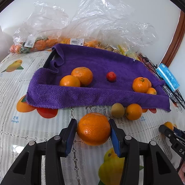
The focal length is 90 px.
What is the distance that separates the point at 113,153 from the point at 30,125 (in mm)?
129

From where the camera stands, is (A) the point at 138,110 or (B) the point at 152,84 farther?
(B) the point at 152,84

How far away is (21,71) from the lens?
0.551 feet

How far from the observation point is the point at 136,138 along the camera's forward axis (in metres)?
0.127

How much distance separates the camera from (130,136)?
0.234 ft

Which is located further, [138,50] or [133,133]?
[138,50]

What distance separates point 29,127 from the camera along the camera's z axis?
9.6cm

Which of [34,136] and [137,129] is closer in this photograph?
[34,136]

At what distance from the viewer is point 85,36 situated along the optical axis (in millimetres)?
286

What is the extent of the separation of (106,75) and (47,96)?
14.0cm

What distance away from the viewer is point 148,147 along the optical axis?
5.6 cm

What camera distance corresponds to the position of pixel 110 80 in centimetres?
20.0

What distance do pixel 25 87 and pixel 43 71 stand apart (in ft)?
0.183

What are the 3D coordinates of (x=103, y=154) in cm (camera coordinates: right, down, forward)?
(1.6, 8.6, 9.9)

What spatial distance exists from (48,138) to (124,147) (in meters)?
0.095

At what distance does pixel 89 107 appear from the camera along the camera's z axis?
0.150 m

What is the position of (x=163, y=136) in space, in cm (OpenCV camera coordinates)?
(17.3, 10.2, 14.0)
